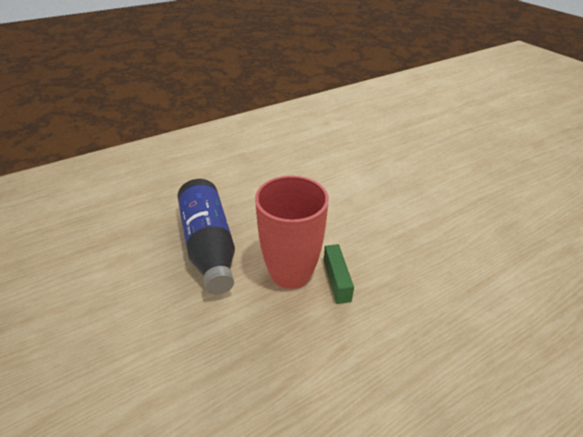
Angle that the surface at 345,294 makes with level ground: 90 deg
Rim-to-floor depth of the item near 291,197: 11.0 centimeters
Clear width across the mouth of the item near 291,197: 6.6 centimeters
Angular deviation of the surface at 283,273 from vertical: 10 deg
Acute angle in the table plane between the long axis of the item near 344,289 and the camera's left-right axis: 81 deg
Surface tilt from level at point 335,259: 1 deg
